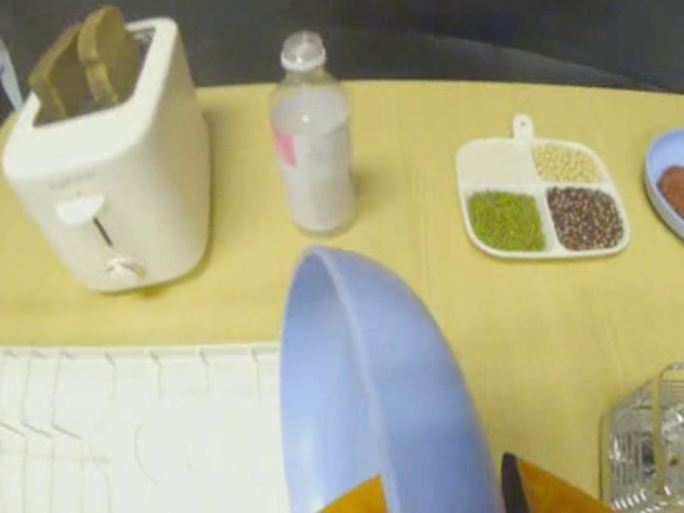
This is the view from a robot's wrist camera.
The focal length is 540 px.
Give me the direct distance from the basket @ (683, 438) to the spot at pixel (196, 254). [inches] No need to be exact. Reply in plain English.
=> Somewhere around 17 inches.
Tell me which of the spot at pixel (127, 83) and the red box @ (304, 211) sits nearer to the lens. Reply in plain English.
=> I'd need a view that shows the red box, and this one doesn't.
